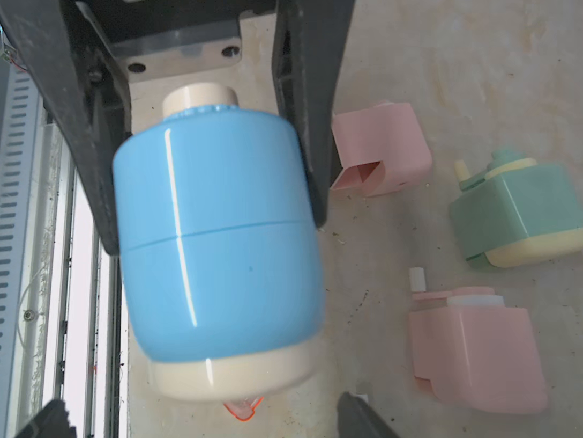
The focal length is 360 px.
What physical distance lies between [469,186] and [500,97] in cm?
11.8

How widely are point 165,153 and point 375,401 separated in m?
0.31

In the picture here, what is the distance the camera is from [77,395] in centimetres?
29.1

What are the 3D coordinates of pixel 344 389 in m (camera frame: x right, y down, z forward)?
(0.040, 0.135, 0.333)

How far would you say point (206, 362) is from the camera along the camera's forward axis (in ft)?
0.26

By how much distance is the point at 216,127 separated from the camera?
0.09 metres

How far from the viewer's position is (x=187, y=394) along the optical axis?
0.08 m

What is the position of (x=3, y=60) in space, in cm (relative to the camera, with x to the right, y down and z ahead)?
(-33.2, -17.1, 34.7)

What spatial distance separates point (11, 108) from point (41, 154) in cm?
6.7

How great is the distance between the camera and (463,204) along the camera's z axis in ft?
1.18

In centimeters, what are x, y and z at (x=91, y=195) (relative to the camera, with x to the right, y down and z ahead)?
(-6.6, -0.7, 10.7)

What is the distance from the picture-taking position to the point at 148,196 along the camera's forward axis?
0.09m

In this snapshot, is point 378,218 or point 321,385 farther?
point 378,218

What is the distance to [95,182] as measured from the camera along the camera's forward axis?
4.10 inches

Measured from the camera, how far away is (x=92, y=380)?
0.979 feet

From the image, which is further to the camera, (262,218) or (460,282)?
(460,282)

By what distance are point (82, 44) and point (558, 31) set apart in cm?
51.9

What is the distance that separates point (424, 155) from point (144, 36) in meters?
0.27

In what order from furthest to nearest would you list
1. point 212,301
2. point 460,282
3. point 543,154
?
point 543,154 > point 460,282 > point 212,301

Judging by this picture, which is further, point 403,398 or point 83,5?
point 403,398

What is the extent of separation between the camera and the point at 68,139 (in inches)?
3.83

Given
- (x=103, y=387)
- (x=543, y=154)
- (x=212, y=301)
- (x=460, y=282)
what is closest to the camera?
(x=212, y=301)

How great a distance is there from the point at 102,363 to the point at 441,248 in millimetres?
328
